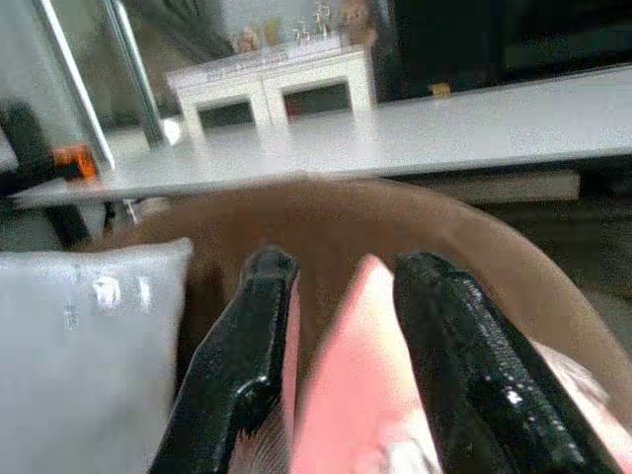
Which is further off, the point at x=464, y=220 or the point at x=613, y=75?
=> Probably the point at x=613, y=75.
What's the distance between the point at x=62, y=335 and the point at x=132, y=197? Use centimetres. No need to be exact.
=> They're about 45 centimeters apart.
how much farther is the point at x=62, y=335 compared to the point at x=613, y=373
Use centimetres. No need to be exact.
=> Just about 15 centimeters.
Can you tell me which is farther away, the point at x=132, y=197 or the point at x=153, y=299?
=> I think the point at x=132, y=197.
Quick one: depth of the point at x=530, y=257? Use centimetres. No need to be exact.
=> Depth: 40 centimeters.
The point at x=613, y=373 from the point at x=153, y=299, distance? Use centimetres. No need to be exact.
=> Roughly 47 centimeters.
